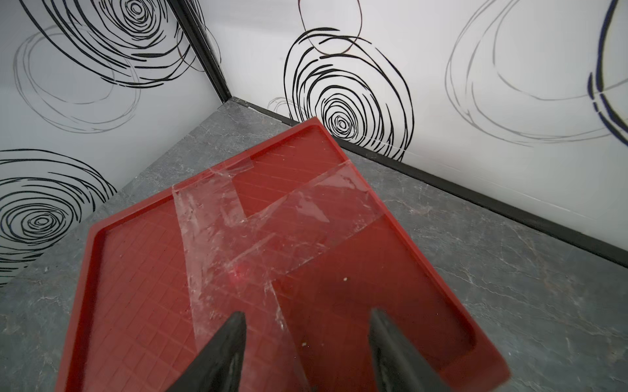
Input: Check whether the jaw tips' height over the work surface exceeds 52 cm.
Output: no
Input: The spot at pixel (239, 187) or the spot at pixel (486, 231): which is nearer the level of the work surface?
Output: the spot at pixel (486, 231)
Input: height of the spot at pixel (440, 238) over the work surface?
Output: 0.0 cm
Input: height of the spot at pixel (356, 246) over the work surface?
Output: 22.6 cm
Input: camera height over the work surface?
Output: 34.5 cm
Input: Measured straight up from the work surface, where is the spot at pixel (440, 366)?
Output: 22.4 cm
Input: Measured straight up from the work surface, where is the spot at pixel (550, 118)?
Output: 11.8 cm
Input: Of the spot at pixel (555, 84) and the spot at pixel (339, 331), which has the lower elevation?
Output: the spot at pixel (555, 84)
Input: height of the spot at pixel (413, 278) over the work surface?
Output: 22.5 cm
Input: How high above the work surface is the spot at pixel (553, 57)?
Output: 18.0 cm
